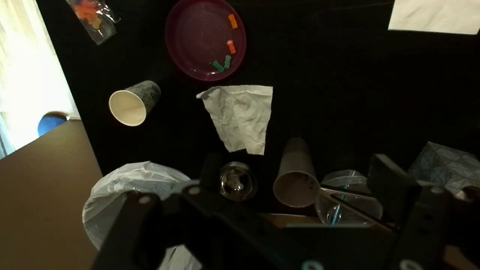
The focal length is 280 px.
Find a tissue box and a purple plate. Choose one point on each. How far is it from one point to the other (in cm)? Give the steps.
Tissue box: pixel (445, 166), depth ≈ 58.3 cm
Purple plate: pixel (199, 31), depth ≈ 61.8 cm
Difference across the image ≈ 60.6 cm
Depth difference = 61.8 − 58.3 = 3.5 cm
Distance = √(difference across the image² + depth difference²) = √(60.6² + 3.5²) = 60.7 cm
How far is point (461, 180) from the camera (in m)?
0.548
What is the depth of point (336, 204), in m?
0.701
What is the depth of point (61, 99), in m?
1.580
